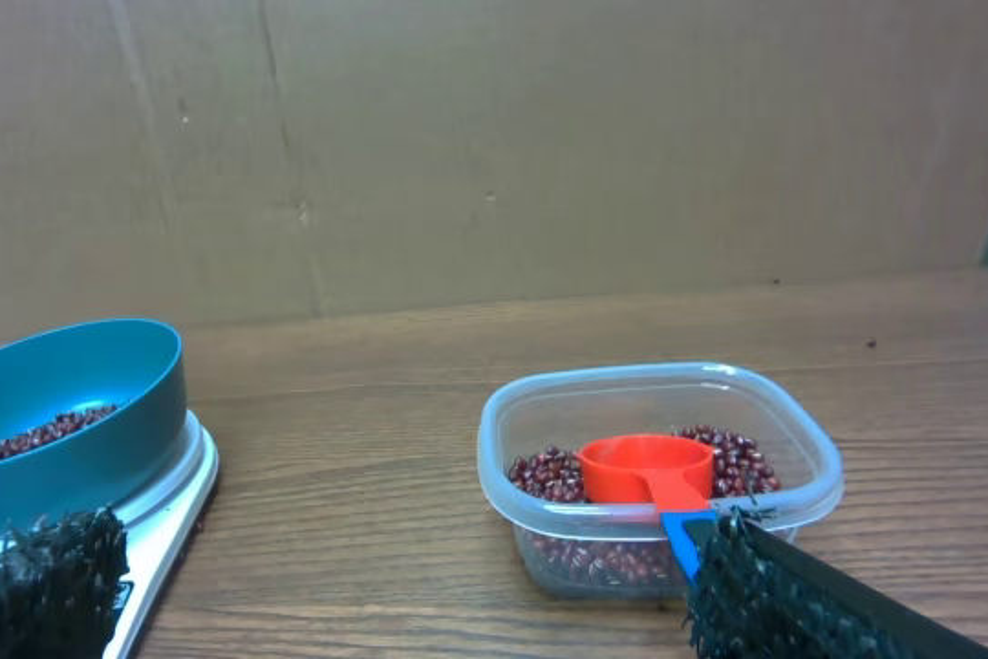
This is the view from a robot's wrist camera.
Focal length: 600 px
[request] Which is the shorter reach from the fingertips, the red plastic scoop or the bowl at (x=99, y=363)?
[reply] the red plastic scoop
